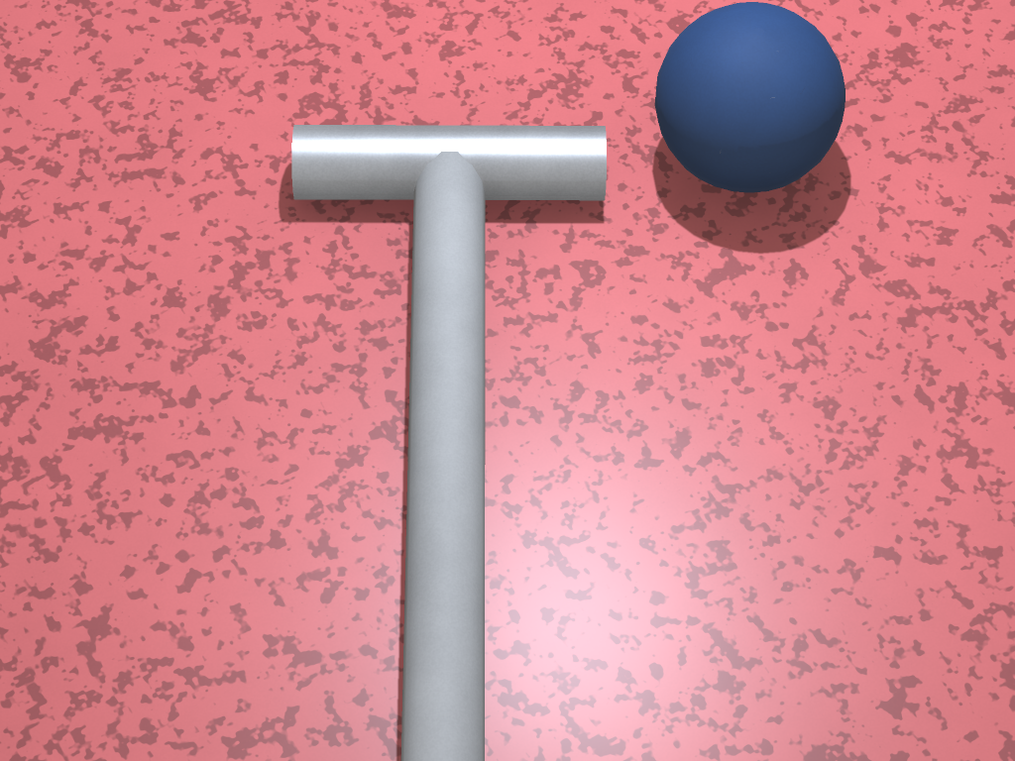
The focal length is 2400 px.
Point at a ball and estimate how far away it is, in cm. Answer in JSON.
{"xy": [749, 97], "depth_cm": 81.0}
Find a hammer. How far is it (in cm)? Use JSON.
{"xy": [447, 374], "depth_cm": 78.2}
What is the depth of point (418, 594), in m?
0.737
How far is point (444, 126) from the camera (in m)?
0.846
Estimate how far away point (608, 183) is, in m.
0.863
